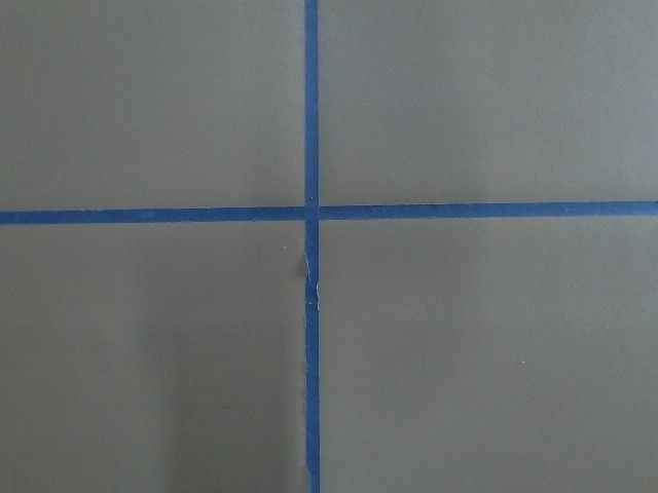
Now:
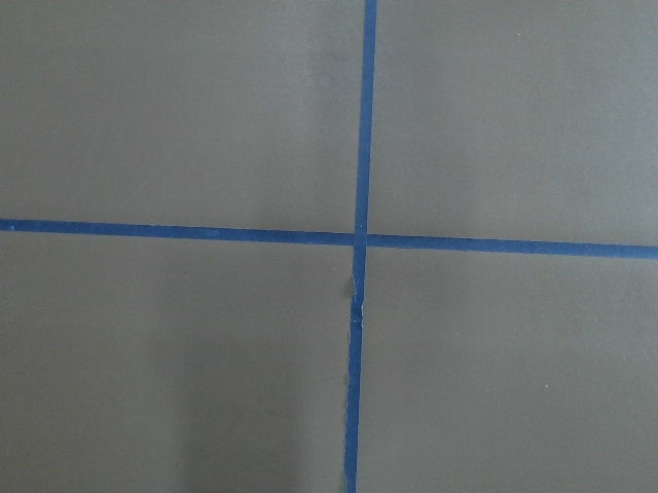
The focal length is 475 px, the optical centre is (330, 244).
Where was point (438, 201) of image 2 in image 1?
[396, 165]
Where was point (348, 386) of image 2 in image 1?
[306, 374]
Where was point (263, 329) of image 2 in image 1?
[210, 317]
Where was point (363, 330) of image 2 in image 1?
[320, 312]
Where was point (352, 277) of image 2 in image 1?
[304, 255]
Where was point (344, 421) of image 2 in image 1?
[304, 412]
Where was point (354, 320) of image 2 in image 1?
[309, 302]
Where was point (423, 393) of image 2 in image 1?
[388, 377]
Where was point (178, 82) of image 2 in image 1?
[99, 47]
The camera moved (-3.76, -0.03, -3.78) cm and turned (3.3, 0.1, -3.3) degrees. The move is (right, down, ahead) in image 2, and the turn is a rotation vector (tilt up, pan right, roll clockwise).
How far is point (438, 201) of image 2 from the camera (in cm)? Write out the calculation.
Same point in image 1: (396, 165)
Lens distortion: small
Corrected for the turn = (396, 165) rotated by (-3.3, -0.1, 3.3) degrees = (398, 197)
Disparity in x = 398 - 438 = -40 px
Pixels from centre = 398 - 330 = 68 px
Depth = (focal length * move right - pixels from centre * move ahead) / disparity = (475 * (-3.76) - 68 * (-3.78)) / (-40) = (-1786 - (-257.04)) / (-40) = -1528.96 / (-40) = 38.2 cm
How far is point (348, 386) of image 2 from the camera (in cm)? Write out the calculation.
Same point in image 1: (306, 374)
Lens distortion: small
Corrected for the turn = (306, 374) rotated by (-3.3, -0.1, 3.3) degrees = (296, 402)
Disparity in x = 296 - 348 = -52 px
Pixels from centre = 296 - 330 = -34 px
Depth = (focal length * move right - pixels from centre * move ahead) / disparity = (475 * (-3.76) - (-34) * (-3.78)) / (-52) = (-1786 - 128.52) / (-52) = -1914.52 / (-52) = 36.8 cm
